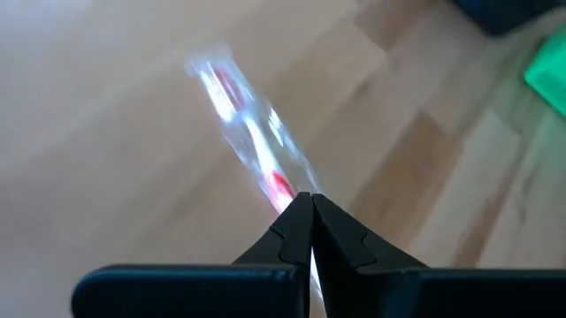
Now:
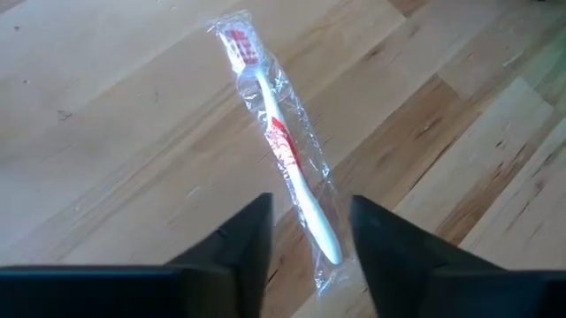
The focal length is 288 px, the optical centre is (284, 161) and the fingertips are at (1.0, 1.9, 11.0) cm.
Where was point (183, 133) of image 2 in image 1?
[161, 192]
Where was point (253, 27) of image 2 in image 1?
[236, 65]
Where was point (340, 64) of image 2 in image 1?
[329, 102]
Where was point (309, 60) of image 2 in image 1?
[297, 98]
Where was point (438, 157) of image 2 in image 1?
[435, 196]
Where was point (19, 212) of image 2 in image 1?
out of view
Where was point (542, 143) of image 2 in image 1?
[517, 174]
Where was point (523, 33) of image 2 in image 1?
[485, 66]
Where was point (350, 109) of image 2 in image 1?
[346, 151]
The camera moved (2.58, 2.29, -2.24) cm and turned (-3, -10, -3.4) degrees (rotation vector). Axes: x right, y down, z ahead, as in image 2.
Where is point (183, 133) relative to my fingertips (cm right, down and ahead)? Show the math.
In image 1: (161, 192)
Lens distortion: small
With the camera's turn undone = (161, 192) rotated by (3, 10, 3.4) degrees = (216, 170)
Shift in y = 170 − 133 = 37 px
Pixels from centre = 170 − 161 = 9 px
Depth = (focal length × move down − pixels from centre × move ahead) / shift = (288 × 2.29 − 9 × (-2.24)) / 37 = (659.52 − (-20.16)) / 37 = 679.68 / 37 = 18.4 cm
Right of the camera = (x − centre x) × depth / focal length = (183 − 284) × 18.4 / 288 = -6.5 cm
Down from the camera = (y − centre y) × depth / focal length = (133 − 161) × 18.4 / 288 = -1.8 cm
From the fingertips = (right, down, depth) − fingertips = (-6.5, -1.8, 18.4) − (1.0, 1.9, 11.0) = (-7.5, -3.7, 7.4) cm
Between the fingers? no
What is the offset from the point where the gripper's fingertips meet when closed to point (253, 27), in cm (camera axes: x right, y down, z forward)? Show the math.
In image 1: (236, 65)
Lens distortion: small
With the camera's turn undone = (236, 65) rotated by (3, 10, 3.4) degrees = (293, 48)
Shift in x = 293 − 253 = 40 px
Pixels from centre = 293 − 284 = 9 px
Depth = (focal length × move right − pixels from centre × move ahead) / shift = (288 × 2.58 − 9 × (-2.24)) / 40 = (743.04 − (-20.16)) / 40 = 763.2 / 40 = 19.1 cm
Right of the camera = (x − centre x) × depth / focal length = (253 − 284) × 19.1 / 288 = -2.1 cm
Down from the camera = (y − centre y) × depth / focal length = (27 − 161) × 19.1 / 288 = -8.9 cm
From the fingertips = (right, down, depth) − fingertips = (-2.1, -8.9, 19.1) − (1.0, 1.9, 11.0) = (-3.1, -10.8, 8.1) cm
Between the fingers? no
